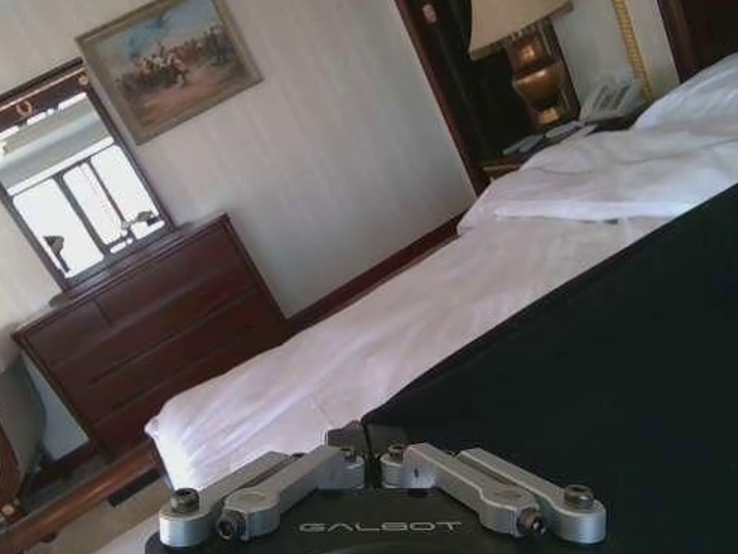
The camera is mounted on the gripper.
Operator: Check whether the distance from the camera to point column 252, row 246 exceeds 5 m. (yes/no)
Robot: No
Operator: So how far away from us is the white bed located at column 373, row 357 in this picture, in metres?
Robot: 1.272 m
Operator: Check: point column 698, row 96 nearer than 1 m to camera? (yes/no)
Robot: No
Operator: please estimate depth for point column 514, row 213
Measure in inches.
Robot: 68.7 in
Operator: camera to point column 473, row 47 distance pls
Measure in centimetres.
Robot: 255.0 cm
